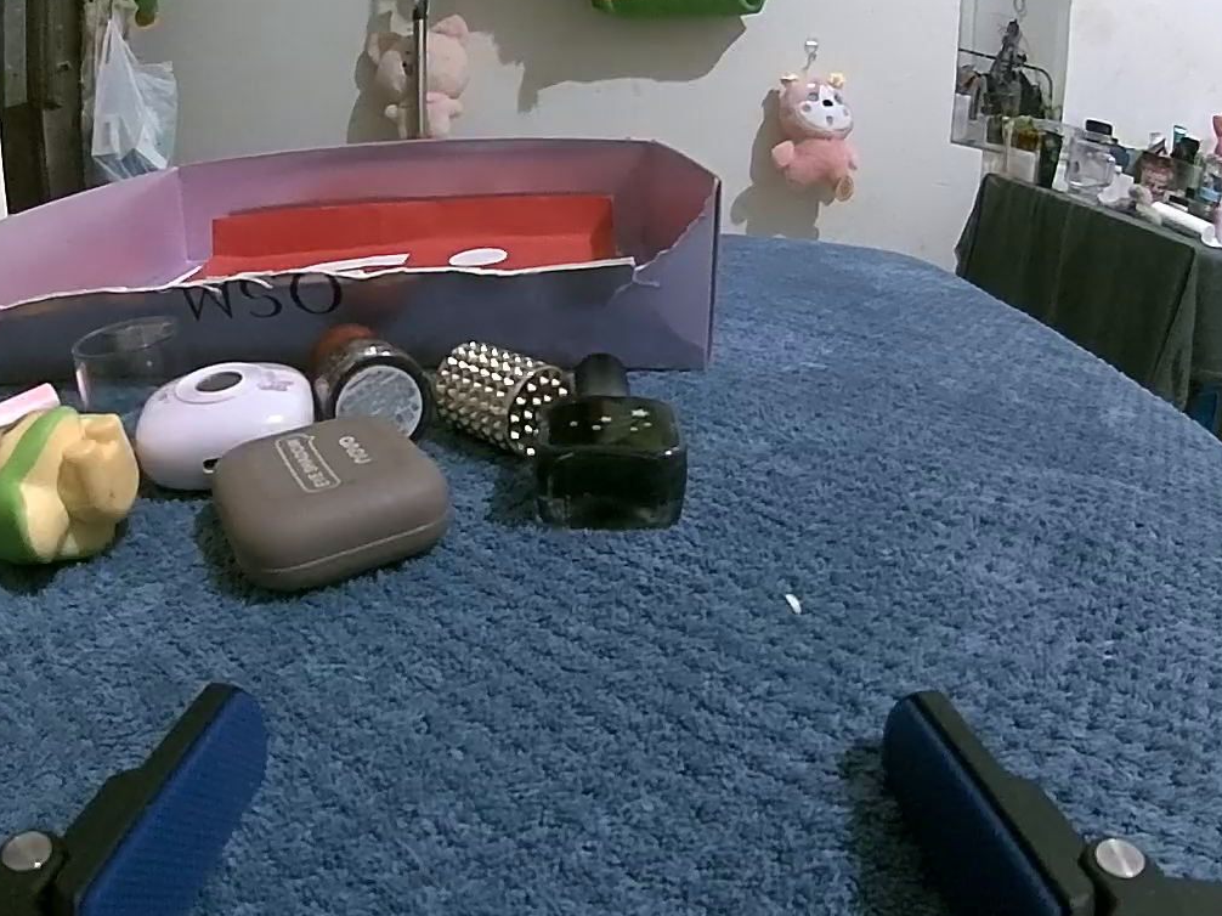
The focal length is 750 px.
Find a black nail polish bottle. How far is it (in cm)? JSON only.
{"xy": [609, 462], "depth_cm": 16.2}
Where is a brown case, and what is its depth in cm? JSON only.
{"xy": [326, 501], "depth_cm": 14.3}
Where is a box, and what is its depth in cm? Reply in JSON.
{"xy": [130, 248], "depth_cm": 37.3}
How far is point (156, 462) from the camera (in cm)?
16.8
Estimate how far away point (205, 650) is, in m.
0.13
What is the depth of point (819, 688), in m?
0.12
